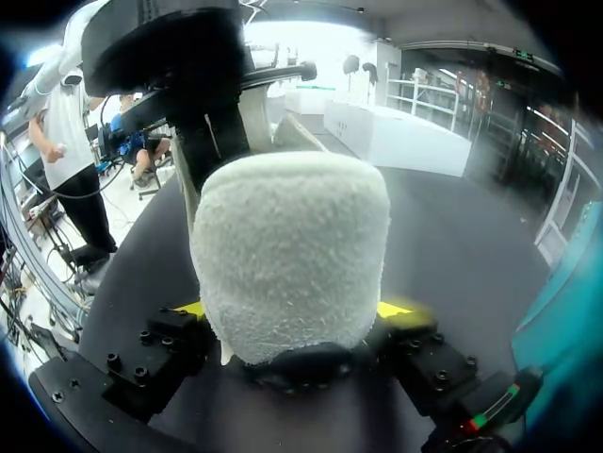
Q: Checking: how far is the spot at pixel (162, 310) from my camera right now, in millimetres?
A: 68mm.
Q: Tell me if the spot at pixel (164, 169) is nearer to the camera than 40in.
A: Nope.
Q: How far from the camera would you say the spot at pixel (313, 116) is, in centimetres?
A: 83cm.
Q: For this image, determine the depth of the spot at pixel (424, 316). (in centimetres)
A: 7cm.
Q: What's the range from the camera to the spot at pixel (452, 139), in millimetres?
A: 296mm.
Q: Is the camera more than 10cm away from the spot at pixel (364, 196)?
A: Nope.
